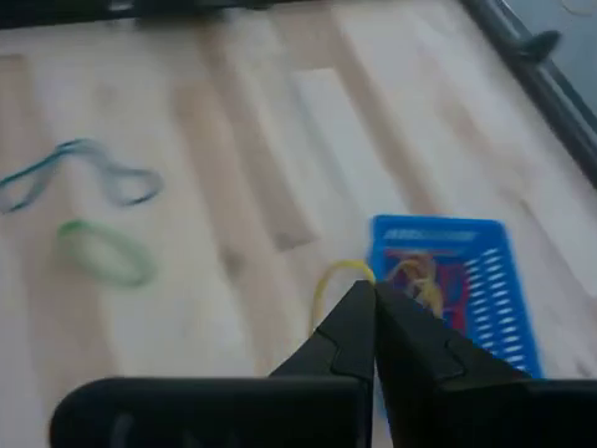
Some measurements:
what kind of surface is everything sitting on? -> it's a pale wooden tabletop with planks in lighter and darker shades.
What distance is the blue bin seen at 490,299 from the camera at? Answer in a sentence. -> It's roughly 31.3 cm from the lens.
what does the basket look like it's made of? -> blue plastic
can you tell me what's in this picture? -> a blurry view past a dark gripper of a table with a blue basket holding some red and yellow bands or cords, plus a few loose blue, green and yellow ones.
